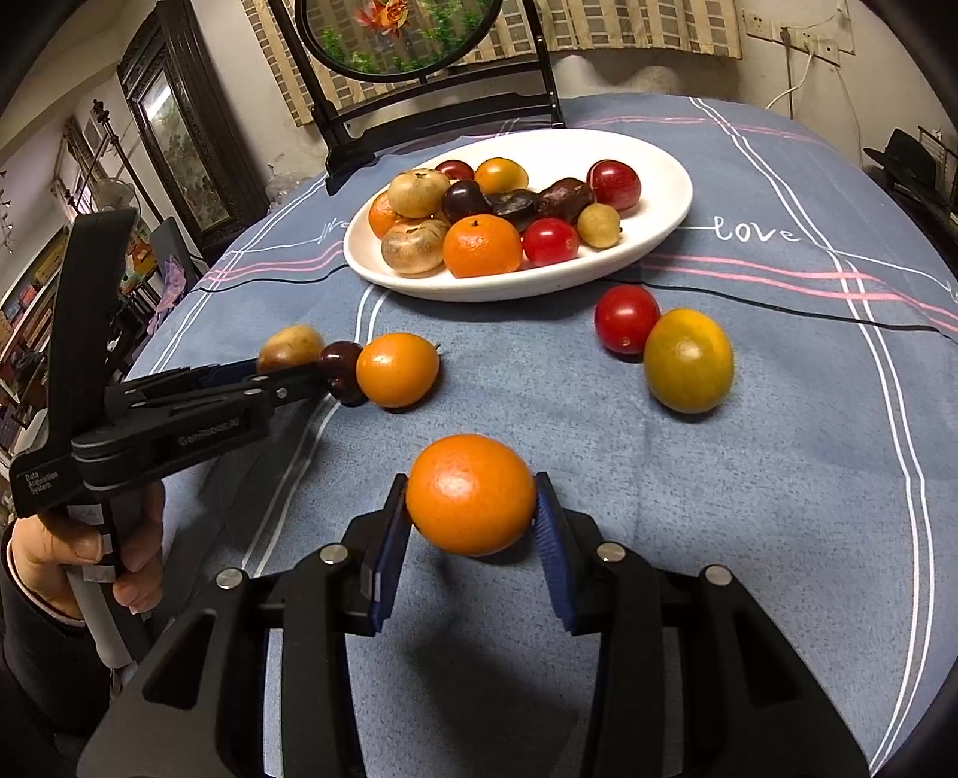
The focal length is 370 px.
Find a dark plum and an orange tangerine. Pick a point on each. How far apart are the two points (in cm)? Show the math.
Dark plum: pixel (341, 368), depth ≈ 17.3 cm
Orange tangerine: pixel (471, 494), depth ≈ 9.6 cm
Difference in the image plane ≈ 7.5 cm
Depth difference = 17.3 - 9.6 = 7.7 cm
Distance = sqrt(difference in the image plane^2 + depth difference^2) = sqrt(7.5^2 + 7.7^2) = 10.7 cm
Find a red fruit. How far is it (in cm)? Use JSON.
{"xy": [625, 319], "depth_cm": 14.3}
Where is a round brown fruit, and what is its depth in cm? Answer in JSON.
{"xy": [290, 347], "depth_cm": 18.6}
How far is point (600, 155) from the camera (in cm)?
26.2
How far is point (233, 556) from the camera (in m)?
0.15
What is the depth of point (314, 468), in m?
0.17
